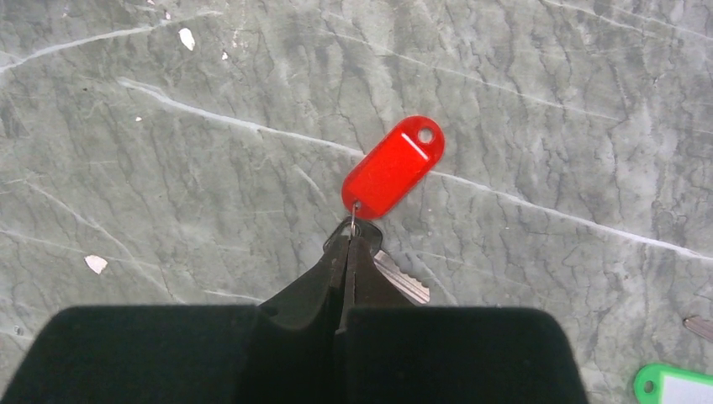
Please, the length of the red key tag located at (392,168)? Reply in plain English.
Lengthwise, the red key tag located at (392,168) comes in at around 2 inches.
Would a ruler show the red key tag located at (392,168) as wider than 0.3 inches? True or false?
true
